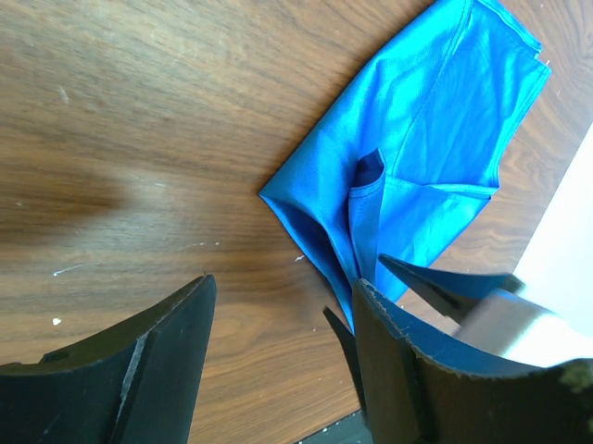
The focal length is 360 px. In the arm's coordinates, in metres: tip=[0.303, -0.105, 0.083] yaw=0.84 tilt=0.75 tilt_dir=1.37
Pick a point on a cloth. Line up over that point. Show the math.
Cloth: pixel (394, 171)
Going straight down, the gripper lands at: (202, 220)
Gap right in the picture ≈ 0.166 m
Gap up in the picture ≈ -0.008 m (as if seen from straight overhead; perspective puts the point's pixel above the landing spot)
Picture right, in the arm's axes = (cos(yaw), sin(yaw)) = (cos(0.84), sin(0.84)) = (0.667, 0.745)
Picture up, in the arm's axes = (-sin(yaw), cos(yaw)) = (-0.745, 0.667)
Move = gap right × picture right + gap up × picture up = 0.166 × (0.667, 0.745) + (-0.008) × (-0.745, 0.667) = (0.117, 0.118) m
New position = tip + move = (0.303, -0.105) + (0.117, 0.118) = (0.420, 0.013) m
Length of the move = √(0.117² + 0.118²) = 0.166 m
Lined up to begin with (within 0.02 m)? 0.166 ≥ 0.02, so no
